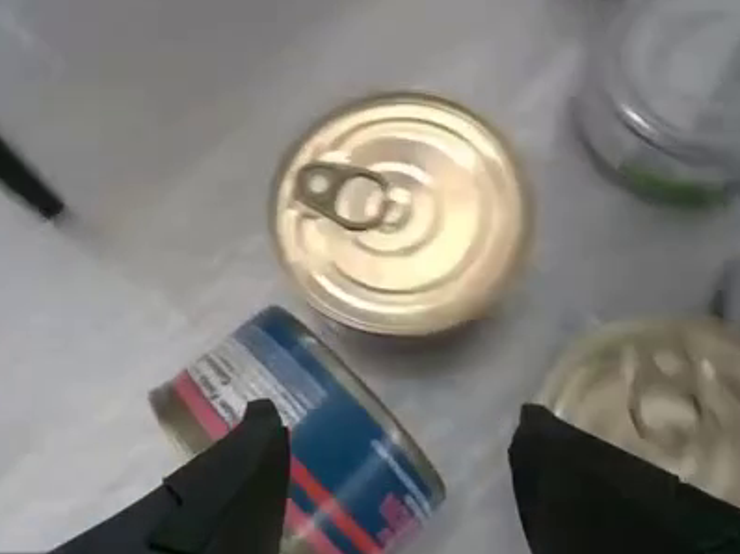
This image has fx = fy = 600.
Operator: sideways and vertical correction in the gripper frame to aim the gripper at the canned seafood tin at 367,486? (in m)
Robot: Aligning the claw with the canned seafood tin at 367,486 in the gripper's own frame takes 0.004m left and 0.031m down.
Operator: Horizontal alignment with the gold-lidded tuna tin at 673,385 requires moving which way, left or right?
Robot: Pretty sure it's right.
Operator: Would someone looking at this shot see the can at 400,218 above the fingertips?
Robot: Yes.
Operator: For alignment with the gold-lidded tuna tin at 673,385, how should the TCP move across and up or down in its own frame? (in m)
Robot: It's 0.091m right and 0.022m down in the gripper's frame.
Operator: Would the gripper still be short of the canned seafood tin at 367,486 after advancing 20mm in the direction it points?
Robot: Yes
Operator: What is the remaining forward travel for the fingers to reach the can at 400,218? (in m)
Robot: Roughly 0.108m.
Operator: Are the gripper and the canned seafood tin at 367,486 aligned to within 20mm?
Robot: No
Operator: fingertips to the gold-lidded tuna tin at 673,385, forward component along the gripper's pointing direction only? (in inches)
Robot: I'd say 2.7in.
